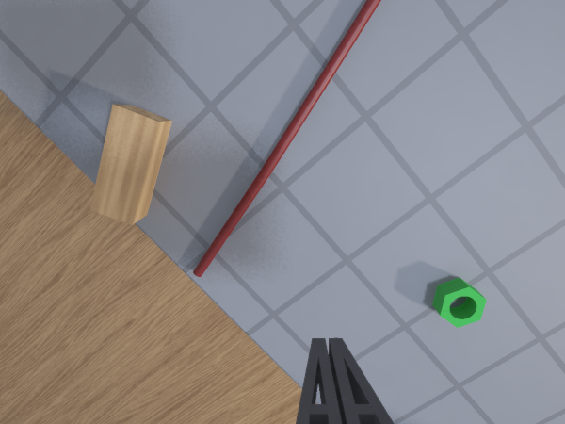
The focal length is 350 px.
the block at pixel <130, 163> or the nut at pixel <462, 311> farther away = the nut
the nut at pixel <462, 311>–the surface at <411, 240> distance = 1.8 inches
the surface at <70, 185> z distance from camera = 35.7 inches
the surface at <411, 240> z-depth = 6.7 inches
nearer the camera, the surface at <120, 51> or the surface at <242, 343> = the surface at <120, 51>
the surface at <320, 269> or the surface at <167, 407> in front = the surface at <320, 269>
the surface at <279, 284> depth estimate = 7.0 inches
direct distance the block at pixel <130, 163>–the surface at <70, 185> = 35.7 inches
